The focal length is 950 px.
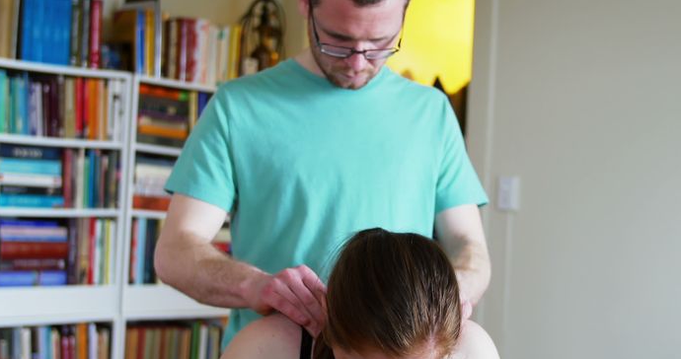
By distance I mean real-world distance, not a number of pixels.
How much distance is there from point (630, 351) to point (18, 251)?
2.26 m

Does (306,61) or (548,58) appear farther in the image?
(548,58)

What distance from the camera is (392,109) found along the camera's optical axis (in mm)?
1775

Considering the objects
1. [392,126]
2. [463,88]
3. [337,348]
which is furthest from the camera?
[463,88]

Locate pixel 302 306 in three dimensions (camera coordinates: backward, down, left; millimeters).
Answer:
(-1414, 189, 56)

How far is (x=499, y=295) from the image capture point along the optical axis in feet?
11.9

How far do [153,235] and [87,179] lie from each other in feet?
1.18

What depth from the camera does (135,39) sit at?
384 centimetres

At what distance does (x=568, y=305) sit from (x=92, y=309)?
1.84m

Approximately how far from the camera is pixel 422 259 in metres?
1.31

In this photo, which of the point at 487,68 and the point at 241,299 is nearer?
the point at 241,299

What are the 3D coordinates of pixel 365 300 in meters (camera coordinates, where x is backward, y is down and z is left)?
(-1.28, 0.16, -0.03)

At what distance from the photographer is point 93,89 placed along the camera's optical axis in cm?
376

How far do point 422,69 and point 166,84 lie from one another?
1.49 m

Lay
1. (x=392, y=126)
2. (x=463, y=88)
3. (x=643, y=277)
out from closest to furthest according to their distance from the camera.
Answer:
(x=392, y=126)
(x=643, y=277)
(x=463, y=88)

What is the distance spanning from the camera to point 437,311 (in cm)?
129

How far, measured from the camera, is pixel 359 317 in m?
1.27

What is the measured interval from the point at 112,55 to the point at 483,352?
106 inches

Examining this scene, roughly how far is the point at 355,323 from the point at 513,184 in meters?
2.41

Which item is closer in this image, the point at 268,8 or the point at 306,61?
the point at 306,61

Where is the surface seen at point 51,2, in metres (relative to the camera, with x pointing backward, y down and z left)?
(-3.61, -0.66, 1.07)

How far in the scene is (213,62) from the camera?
4.08 metres

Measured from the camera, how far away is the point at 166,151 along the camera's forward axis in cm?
393
